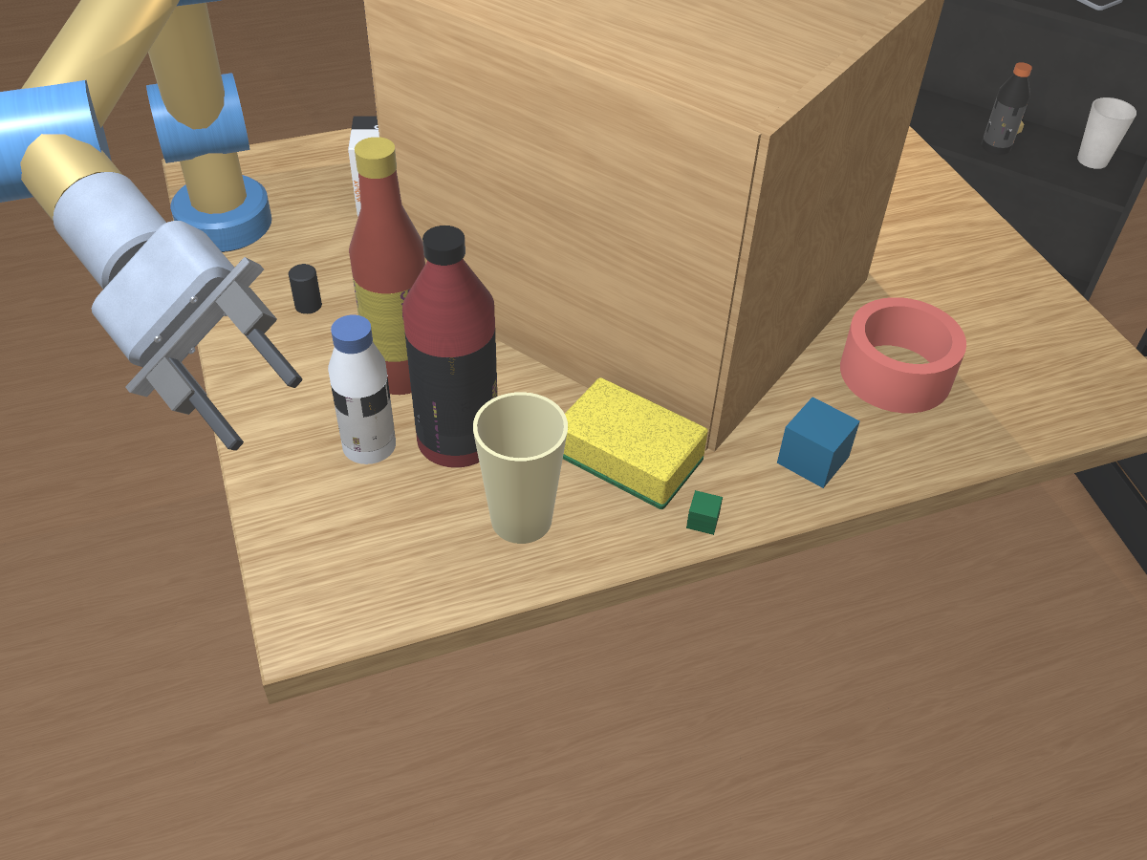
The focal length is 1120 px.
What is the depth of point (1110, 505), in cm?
195.9
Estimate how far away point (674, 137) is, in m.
0.772
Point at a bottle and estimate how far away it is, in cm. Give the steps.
Position in the image: (449, 350)
Endpoints: (407, 350), (495, 342)
Apparent size = sqrt((495 - 407)**2 + (350 - 342)**2) = 88 px
Real size ~ 6.7 cm
Distance = focal length * real size / apparent size = 1120 * 6.7 / 88 = 85.3 cm
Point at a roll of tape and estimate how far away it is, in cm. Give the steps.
Position in the image: (909, 333)
Endpoints: (848, 337), (956, 373)
Apparent size = sqrt((956 - 848)**2 + (373 - 337)**2) = 114 px
Real size ~ 9.6 cm
Distance = focal length * real size / apparent size = 1120 * 9.6 / 114 = 94.3 cm
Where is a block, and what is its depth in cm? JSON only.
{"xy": [703, 512], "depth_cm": 87.6}
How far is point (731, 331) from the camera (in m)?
0.854
